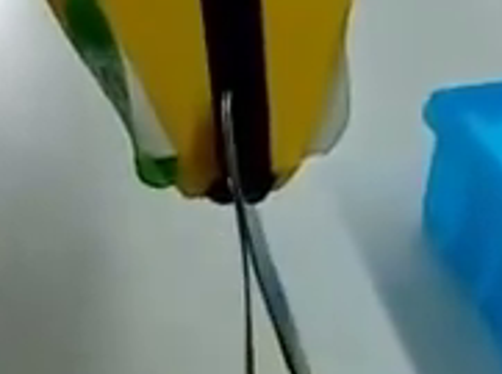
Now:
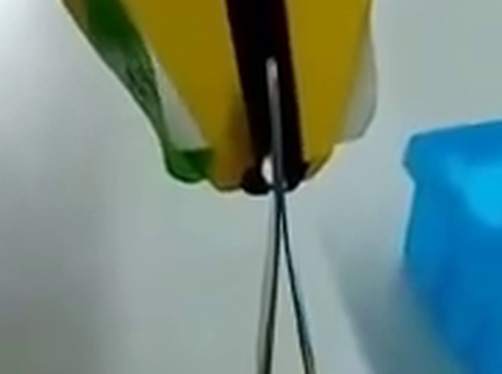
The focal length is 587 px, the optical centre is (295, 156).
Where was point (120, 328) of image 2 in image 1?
[138, 292]
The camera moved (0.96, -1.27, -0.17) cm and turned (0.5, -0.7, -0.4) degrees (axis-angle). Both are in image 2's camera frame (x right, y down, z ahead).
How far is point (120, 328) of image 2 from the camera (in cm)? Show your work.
Same point in image 1: (138, 292)
Lens distortion: too large to triangulate
Estimated depth ~ 19.3 cm
